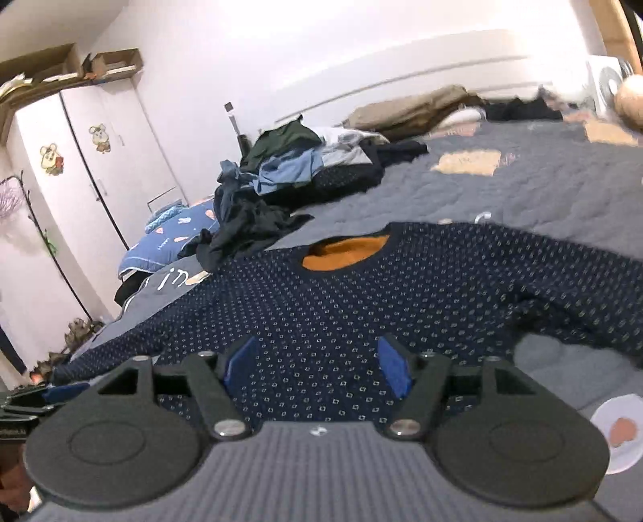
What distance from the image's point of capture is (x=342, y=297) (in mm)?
351

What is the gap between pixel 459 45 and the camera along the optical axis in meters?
1.134

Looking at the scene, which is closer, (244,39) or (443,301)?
(443,301)

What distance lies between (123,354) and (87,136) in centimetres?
201.0

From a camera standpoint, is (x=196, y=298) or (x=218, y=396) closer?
(x=218, y=396)

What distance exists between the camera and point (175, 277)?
713 millimetres

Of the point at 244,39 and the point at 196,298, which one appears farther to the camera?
the point at 244,39

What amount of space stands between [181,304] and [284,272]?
0.775 ft

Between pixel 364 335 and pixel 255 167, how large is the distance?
0.780 metres

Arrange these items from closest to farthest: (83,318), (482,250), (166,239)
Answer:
(482,250)
(166,239)
(83,318)

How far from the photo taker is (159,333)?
46.5cm

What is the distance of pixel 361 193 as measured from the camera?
770 millimetres

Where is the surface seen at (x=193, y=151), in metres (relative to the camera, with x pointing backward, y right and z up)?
(-2.129, -0.996, 0.951)

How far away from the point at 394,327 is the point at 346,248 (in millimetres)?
220

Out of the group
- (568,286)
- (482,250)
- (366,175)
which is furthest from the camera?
(366,175)

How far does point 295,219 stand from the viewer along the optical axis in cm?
67.6

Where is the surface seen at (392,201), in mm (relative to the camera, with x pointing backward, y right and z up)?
(-637, 165, 150)

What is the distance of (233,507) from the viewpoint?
0.035 meters

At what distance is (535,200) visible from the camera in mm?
401

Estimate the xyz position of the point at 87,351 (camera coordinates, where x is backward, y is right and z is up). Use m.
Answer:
(-0.497, -0.505, -0.181)

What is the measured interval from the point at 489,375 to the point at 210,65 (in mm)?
2335

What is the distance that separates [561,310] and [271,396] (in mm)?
288

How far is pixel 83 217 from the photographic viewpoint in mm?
1539
